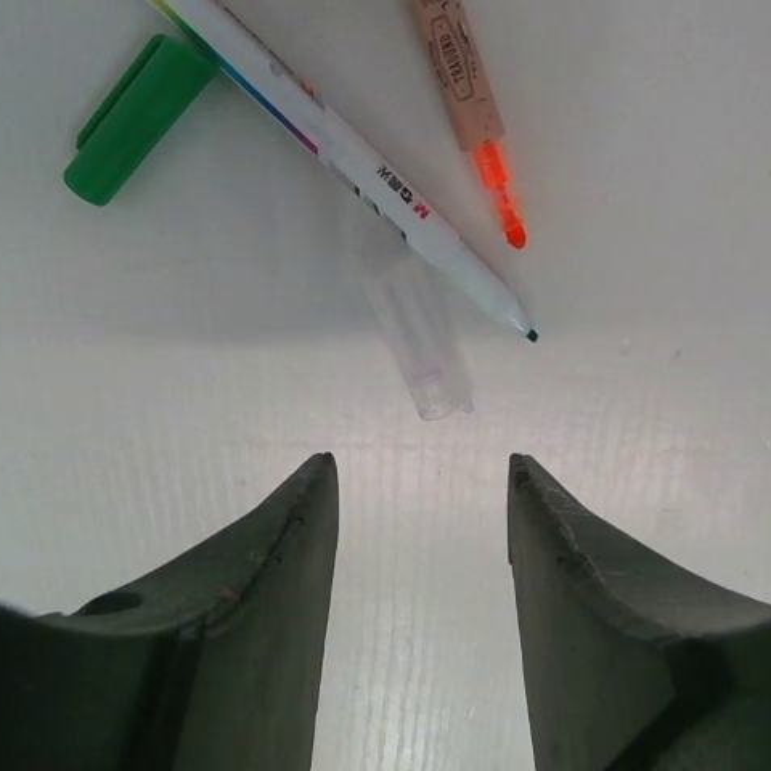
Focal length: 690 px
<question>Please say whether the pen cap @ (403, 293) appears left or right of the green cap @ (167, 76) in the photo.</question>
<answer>Right</answer>
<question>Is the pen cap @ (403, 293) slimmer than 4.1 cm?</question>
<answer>Yes</answer>
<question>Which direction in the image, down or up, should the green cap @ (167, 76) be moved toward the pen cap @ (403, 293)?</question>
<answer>Down</answer>
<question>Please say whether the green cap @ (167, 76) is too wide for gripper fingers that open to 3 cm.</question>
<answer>No</answer>
